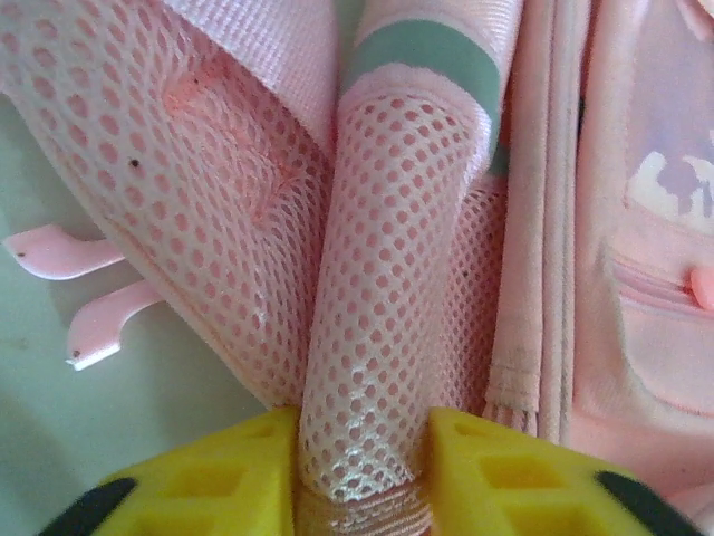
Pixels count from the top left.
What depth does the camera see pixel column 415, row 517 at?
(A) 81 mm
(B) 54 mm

(A)

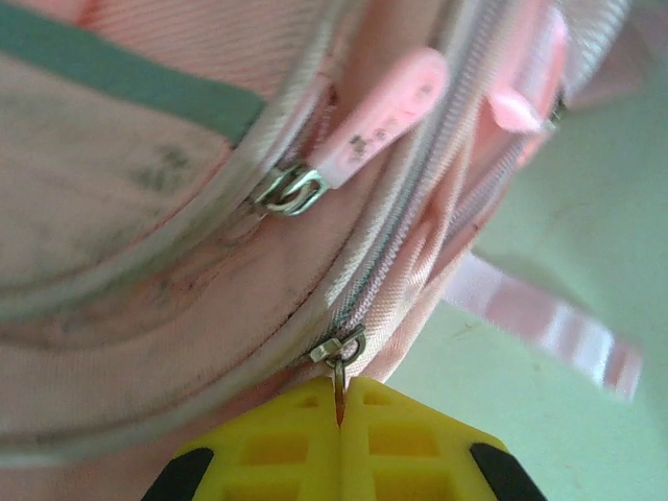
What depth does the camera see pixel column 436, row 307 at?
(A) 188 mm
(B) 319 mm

(A)

